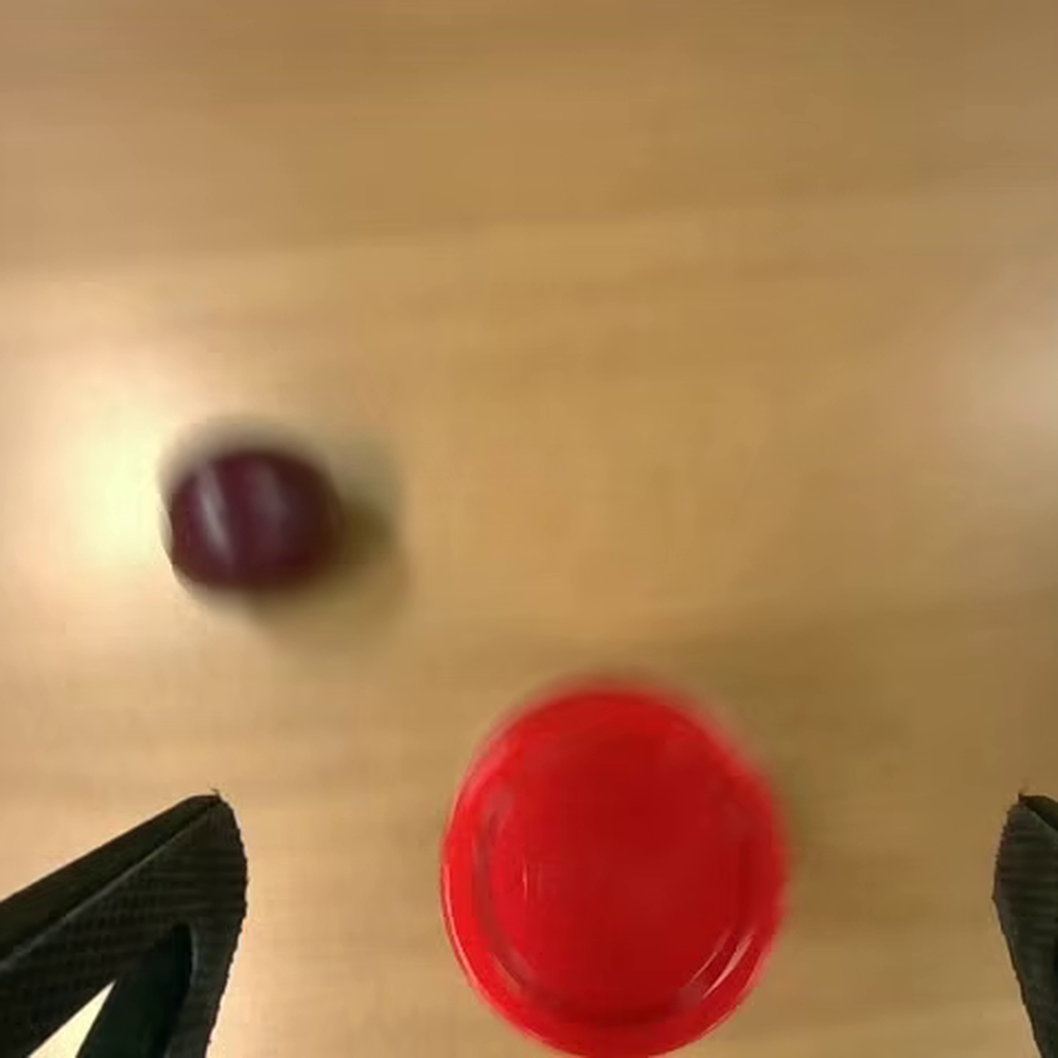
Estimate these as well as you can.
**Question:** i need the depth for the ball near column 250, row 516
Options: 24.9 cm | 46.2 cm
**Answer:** 24.9 cm

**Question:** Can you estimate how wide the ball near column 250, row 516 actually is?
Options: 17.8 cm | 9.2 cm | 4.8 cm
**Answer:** 4.8 cm

